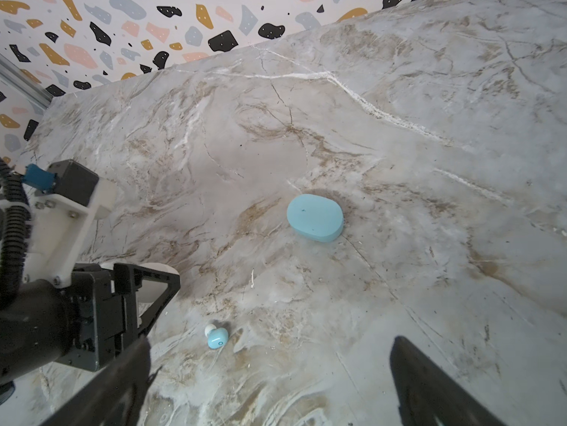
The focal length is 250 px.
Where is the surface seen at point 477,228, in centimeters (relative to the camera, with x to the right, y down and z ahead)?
(17.5, 1.3, 23.7)

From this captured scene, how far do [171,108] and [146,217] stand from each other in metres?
0.199

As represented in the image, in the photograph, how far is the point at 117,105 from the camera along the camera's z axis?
494mm

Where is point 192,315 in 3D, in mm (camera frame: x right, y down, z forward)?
(-102, 106, 277)

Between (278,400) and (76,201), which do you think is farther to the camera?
(278,400)

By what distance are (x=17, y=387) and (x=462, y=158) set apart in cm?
57.9

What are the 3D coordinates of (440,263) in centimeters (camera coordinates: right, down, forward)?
(14.0, 4.2, 23.4)

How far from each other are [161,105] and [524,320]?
547 millimetres

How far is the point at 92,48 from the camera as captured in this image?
1.634ft

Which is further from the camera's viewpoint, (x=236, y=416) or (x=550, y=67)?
(x=550, y=67)

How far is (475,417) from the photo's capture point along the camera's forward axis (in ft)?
0.209

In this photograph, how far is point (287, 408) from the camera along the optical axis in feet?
0.724

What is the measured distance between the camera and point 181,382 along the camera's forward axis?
0.828ft

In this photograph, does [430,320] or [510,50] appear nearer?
[430,320]

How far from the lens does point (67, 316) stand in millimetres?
165

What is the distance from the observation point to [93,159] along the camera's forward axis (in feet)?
1.454

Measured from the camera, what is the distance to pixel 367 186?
0.924ft

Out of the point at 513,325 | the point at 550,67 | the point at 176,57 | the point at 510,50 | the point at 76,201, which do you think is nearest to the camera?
the point at 76,201

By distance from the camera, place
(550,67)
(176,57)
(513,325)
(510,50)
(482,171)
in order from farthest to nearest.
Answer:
(176,57), (510,50), (550,67), (482,171), (513,325)

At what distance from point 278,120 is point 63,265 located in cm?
28.6

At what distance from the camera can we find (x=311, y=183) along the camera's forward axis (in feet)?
0.993

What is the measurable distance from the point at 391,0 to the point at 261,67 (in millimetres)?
222

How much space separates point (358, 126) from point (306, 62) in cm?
14.9
